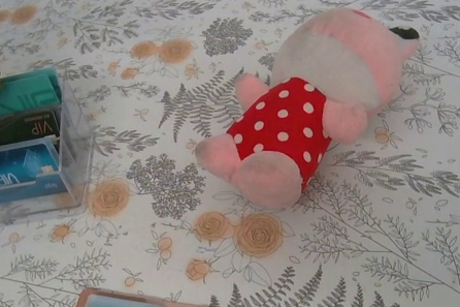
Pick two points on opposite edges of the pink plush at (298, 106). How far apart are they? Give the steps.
Physical size ≈ 16.9 cm
Edge pixels: (227, 181), (380, 23)
Size in the image = √((380 − 227)² + (181 − 23)²) = 220 px
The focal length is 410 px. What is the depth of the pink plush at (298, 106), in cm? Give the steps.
Distance = focal length × physical size ÷ size in the image = 410 × 16.9 ÷ 220 = 31.5 cm
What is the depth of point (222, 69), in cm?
43.5
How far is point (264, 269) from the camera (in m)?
0.32
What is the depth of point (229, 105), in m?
0.41
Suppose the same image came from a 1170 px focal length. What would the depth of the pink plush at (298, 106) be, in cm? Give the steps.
Distance = focal length × physical size ÷ size in the image = 1170 × 16.9 ÷ 220 = 89.9 cm
